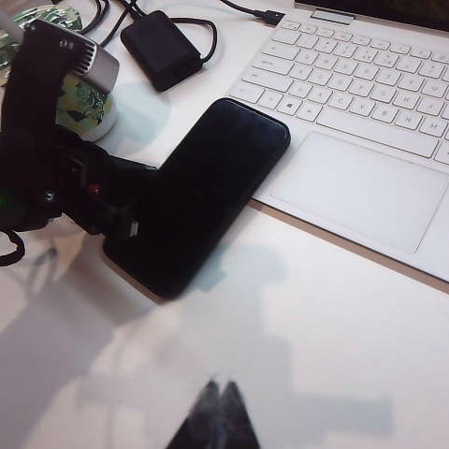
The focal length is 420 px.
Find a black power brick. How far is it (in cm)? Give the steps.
Location: (162, 49)
Edges: (139, 65), (184, 33)
Span in the image = sqrt((184 - 139)^2 + (65 - 33)^2) = 55 px
Physical span: about 5.4 cm
Distance = focal length * physical span / span in the image = 420 * 5.4 / 55 = 41.2 cm
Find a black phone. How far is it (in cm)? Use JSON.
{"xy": [208, 182], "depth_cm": 33.2}
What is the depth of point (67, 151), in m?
0.267
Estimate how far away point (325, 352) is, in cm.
26.9
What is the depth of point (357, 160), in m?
0.325
